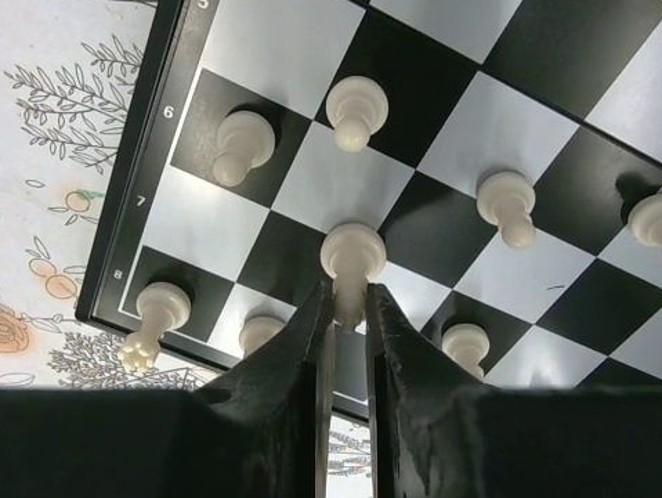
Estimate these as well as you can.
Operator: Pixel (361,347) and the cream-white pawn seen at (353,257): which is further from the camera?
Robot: pixel (361,347)
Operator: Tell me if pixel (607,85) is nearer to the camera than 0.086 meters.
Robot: No
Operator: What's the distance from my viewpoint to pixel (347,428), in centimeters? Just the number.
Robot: 24.5
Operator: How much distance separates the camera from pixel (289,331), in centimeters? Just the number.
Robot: 10.9
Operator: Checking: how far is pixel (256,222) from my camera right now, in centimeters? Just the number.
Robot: 16.5
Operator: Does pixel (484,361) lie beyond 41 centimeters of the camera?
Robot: No
